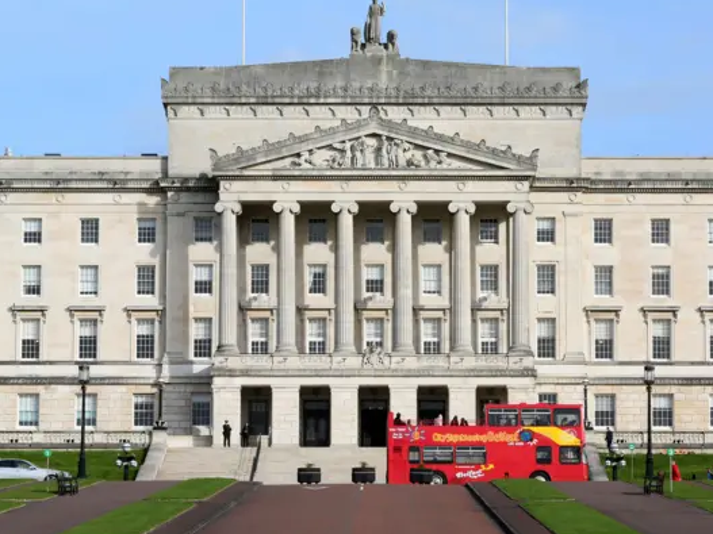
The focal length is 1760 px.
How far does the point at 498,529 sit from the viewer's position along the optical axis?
64464mm

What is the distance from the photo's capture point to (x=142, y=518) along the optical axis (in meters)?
66.7

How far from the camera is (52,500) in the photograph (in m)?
79.7

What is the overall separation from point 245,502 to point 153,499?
13.5 feet

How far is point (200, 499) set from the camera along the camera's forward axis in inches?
3062

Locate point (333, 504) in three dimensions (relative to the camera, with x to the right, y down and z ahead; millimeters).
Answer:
(-1005, 10410, 77062)

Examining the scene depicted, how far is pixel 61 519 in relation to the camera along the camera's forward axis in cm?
6812

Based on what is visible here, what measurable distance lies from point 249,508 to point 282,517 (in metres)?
5.08

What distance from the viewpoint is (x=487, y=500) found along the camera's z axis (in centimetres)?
7627

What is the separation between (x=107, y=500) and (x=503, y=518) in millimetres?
21081

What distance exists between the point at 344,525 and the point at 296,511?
725 centimetres

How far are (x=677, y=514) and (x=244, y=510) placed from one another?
17.9 meters

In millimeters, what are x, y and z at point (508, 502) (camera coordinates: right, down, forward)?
(6555, 10183, 76206)

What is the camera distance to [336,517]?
69748 millimetres

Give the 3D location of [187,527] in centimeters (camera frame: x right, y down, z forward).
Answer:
(-608, 938, 6337)

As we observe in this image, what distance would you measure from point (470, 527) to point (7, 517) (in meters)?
18.5

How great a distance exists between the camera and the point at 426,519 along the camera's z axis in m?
68.1

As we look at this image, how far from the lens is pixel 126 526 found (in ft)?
207

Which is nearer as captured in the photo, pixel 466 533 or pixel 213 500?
pixel 466 533
